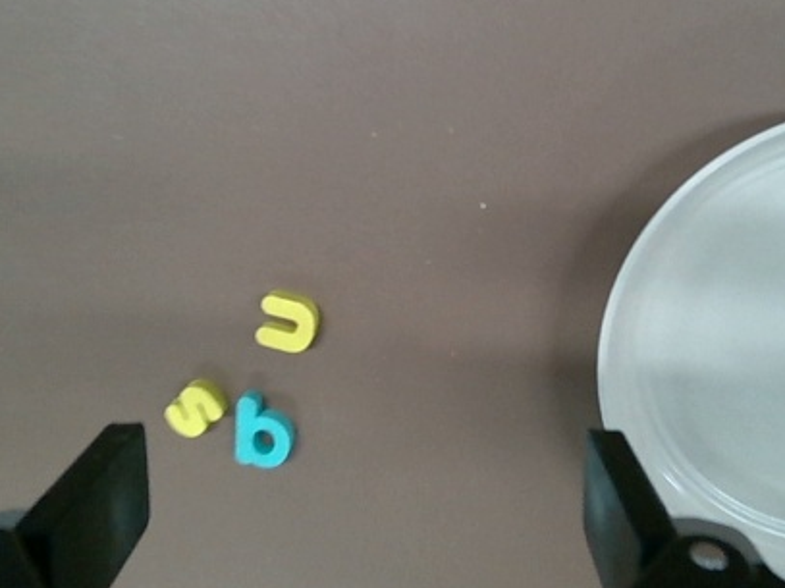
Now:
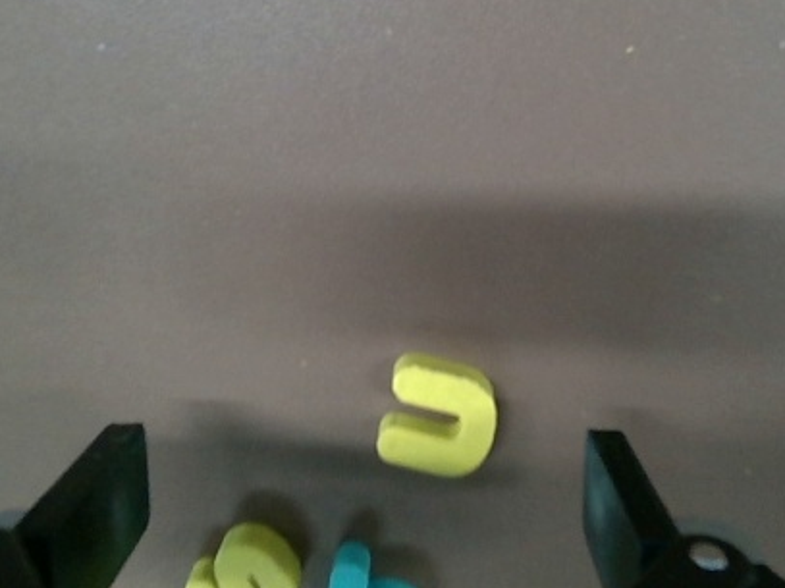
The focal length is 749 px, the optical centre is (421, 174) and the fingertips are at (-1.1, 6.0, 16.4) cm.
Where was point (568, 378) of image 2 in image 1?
[353, 302]
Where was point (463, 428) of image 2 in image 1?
[299, 328]
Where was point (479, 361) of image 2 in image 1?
[306, 292]
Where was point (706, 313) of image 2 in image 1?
[423, 269]
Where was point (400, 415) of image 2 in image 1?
[267, 321]
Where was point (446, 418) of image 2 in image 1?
[290, 323]
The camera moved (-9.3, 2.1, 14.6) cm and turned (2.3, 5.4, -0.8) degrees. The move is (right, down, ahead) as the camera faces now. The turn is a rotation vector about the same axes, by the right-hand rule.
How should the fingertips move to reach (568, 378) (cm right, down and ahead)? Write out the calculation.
Same point in image 1: (353, 302)
Lens distortion: small
With the camera's turn undone = (353, 302) rotated by (-2.3, -5.4, 0.8) degrees = (278, 334)
Disparity in x = 278 - 568 = -290 px
Pixels from centre = 278 - 421 = -143 px
Depth = (focal length * move right - pixels from centre * move ahead) / disparity = (749 * (-9.3) - (-143) * 14.6) / (-290) = (-6965.7 - (-2087.8)) / (-290) = -4877.9 / (-290) = 16.8 cm
Right of the camera = (x - centre x) * depth / focal length = (568 - 421) * 16.8 / 749 = 3.3 cm
Down from the camera = (y - centre y) * depth / focal length = (378 - 174) * 16.8 / 749 = 4.6 cm
Offset = (right, down, depth) - fingertips = (3.3, 4.6, 16.8) - (-1.1, 6.0, 16.4) = (4.4, -1.4, 0.4) cm
Between the fingers? maybe
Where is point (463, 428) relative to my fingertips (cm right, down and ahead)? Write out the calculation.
Same point in image 1: (299, 328)
Lens distortion: small
With the camera's turn undone = (299, 328) rotated by (-2.3, -5.4, 0.8) degrees = (221, 361)
Disparity in x = 221 - 463 = -242 px
Pixels from centre = 221 - 421 = -200 px
Depth = (focal length * move right - pixels from centre * move ahead) / disparity = (749 * (-9.3) - (-200) * 14.6) / (-242) = (-6965.7 - (-2920)) / (-242) = -4045.7 / (-242) = 16.7 cm
Right of the camera = (x - centre x) * depth / focal length = (463 - 421) * 16.7 / 749 = 0.9 cm
Down from the camera = (y - centre y) * depth / focal length = (428 - 174) * 16.7 / 749 = 5.7 cm
Offset = (right, down, depth) - fingertips = (0.9, 5.7, 16.7) - (-1.1, 6.0, 16.4) = (2.0, -0.3, 0.3) cm
Between the fingers? maybe
